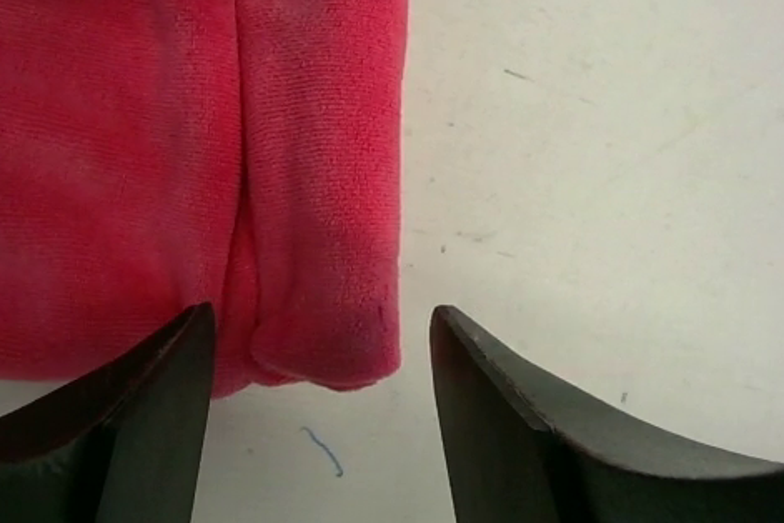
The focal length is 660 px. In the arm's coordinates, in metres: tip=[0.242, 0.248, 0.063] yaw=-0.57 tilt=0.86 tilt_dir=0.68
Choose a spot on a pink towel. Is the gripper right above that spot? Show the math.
Pink towel: at (65, 129)
Spot straight below the gripper: (300, 311)
Error right in the image ~ -0.055 m
Error up in the image ~ 0.045 m
Image right, in the arm's axes = (cos(yaw), sin(yaw)) = (cos(-0.57), sin(-0.57)) = (0.842, -0.540)
Image up, in the arm's axes = (-sin(yaw), cos(yaw)) = (0.540, 0.842)
Move = error right * image right + error up * image up = -0.055 * (0.842, -0.540) + 0.045 * (0.540, 0.842) = (-0.022, 0.068) m
Target = tip + move = (0.242, 0.248) + (-0.022, 0.068) = (0.220, 0.316) m
Distance to move = sqrt((-0.022)**2 + 0.068**2) = 0.071 m
Lined up (within 0.02 m)? 0.071 >= 0.02, so no
